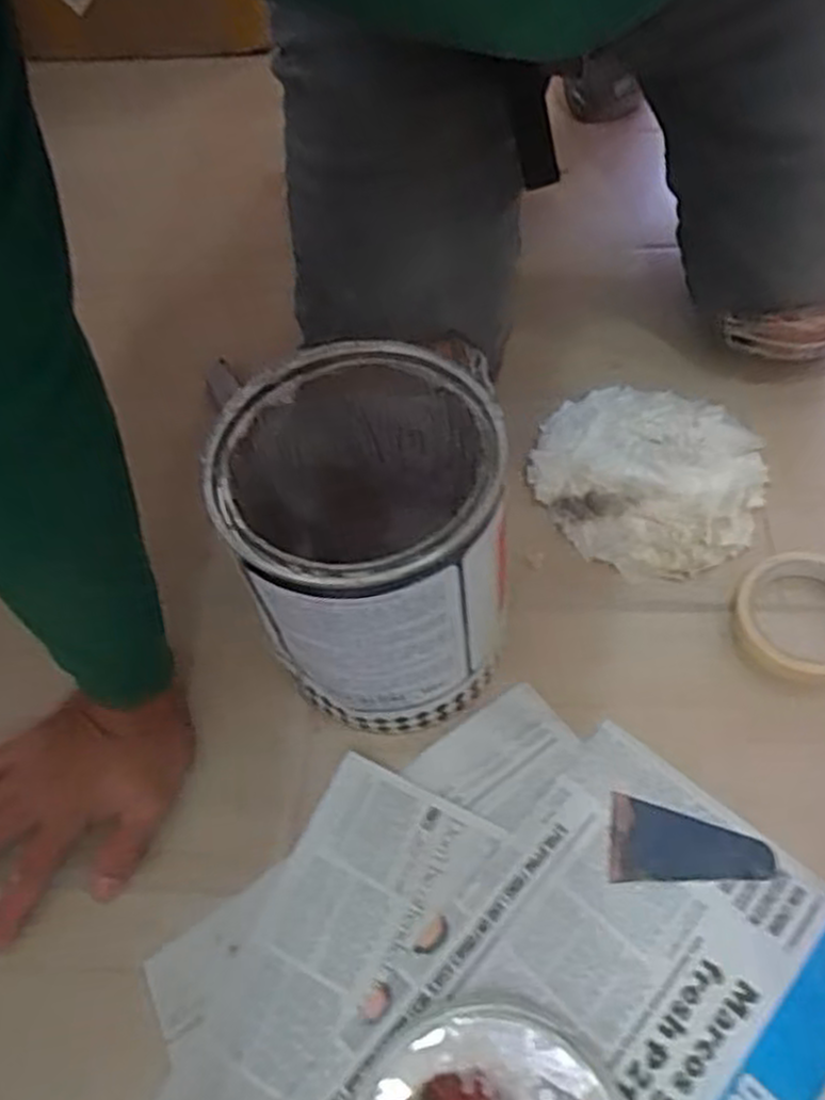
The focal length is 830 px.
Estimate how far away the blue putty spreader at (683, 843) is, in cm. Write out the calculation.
Opposite edges: (608, 855), (777, 856)
Actual size ≈ 10.2 cm
Apparent size = √((777 − 608)² + (856 − 855)²) = 169 px
Depth = focal length × actual size ÷ apparent size = 830 × 10.2 ÷ 169 = 50.1 cm
